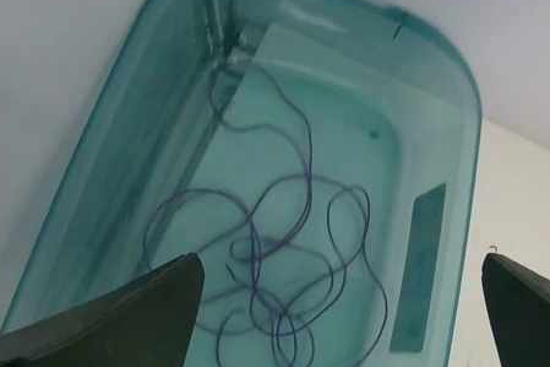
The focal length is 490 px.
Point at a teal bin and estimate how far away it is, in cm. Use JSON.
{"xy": [284, 125], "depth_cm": 41.5}
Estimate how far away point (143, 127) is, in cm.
34.9
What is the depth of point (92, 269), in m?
0.32
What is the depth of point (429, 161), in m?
0.39
